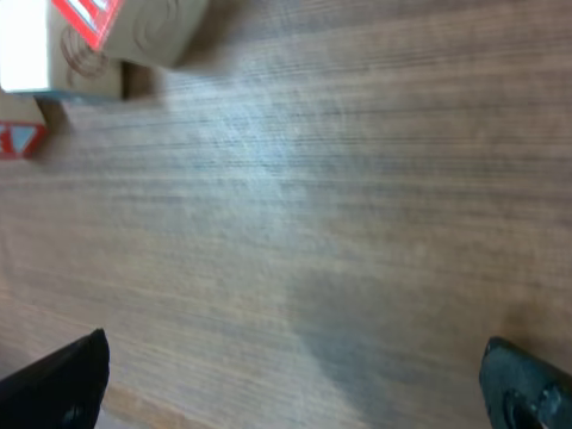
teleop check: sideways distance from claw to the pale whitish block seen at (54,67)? The horizontal offset in the image from the tool tip to the pale whitish block seen at (54,67) is 0.081m left.
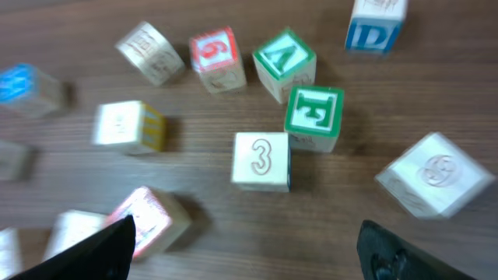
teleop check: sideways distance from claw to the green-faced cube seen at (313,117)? The horizontal offset in the image from the tool tip to the green-faced cube seen at (313,117) is 0.039m right.
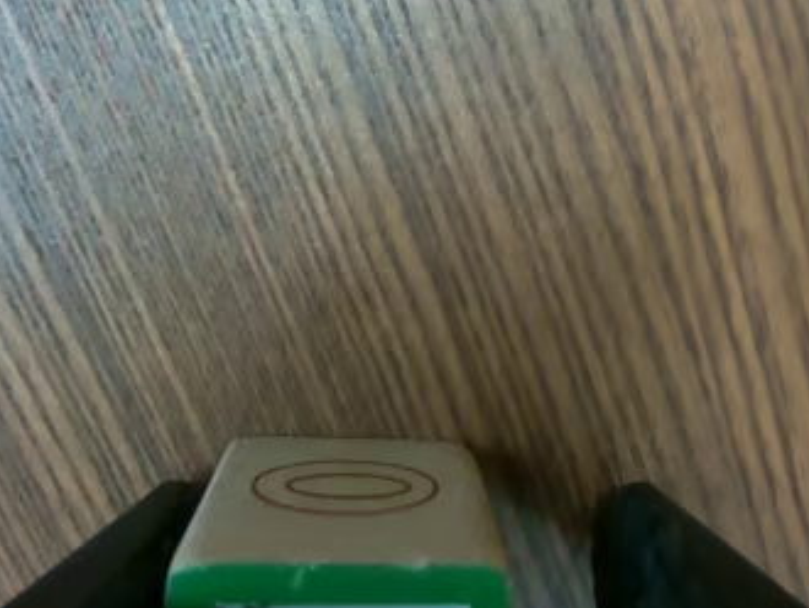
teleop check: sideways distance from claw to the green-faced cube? The horizontal offset in the image from the tool tip to the green-faced cube is 0.005m left.
